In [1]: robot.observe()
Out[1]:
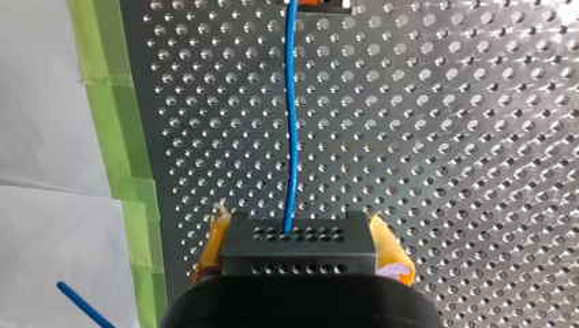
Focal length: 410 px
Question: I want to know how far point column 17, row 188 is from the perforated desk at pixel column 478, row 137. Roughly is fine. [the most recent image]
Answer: About 0.47 m.

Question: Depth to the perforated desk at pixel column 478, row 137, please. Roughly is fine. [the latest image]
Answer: Roughly 0.33 m.

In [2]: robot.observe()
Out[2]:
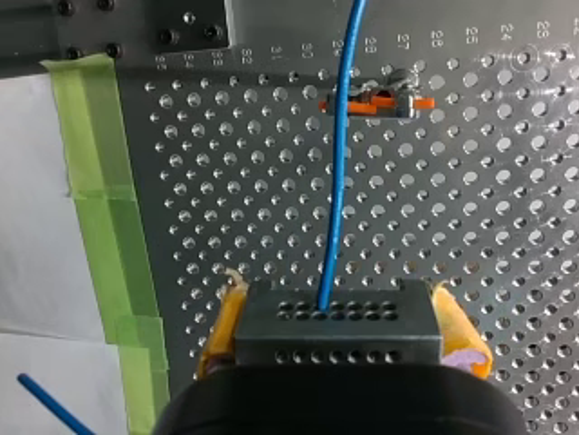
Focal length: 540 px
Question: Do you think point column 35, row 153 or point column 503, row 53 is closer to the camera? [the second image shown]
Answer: It looks like point column 503, row 53 is nearer.

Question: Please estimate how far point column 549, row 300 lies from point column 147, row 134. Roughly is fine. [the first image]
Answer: 0.40 m

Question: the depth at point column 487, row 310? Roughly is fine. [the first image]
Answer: Its depth is about 0.39 m.

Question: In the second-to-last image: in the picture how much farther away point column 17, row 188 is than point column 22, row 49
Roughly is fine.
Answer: My estimate is 0.07 m.

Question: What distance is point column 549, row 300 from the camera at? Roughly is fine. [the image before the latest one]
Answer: Approximately 0.37 m.

